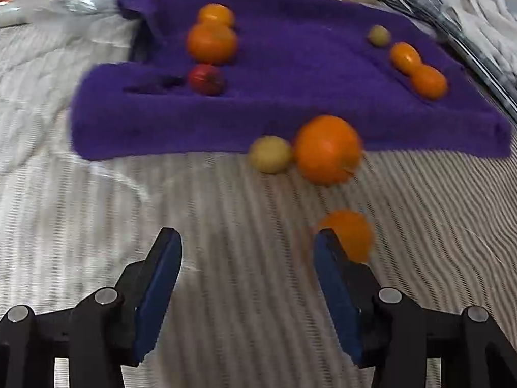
depth of the yellow-green fruit at x=271, y=154
I need it in centimeters.
It's roughly 18.2 centimetres from the lens.
Calculate the distance from the yellow-green fruit at x=271, y=154 to the small orange at x=347, y=233. I need it in centimeters.
Roughly 6.5 centimetres.
Compared to 1 centimetre, is the yellow-green fruit at x=271, y=154 wider?
Yes.
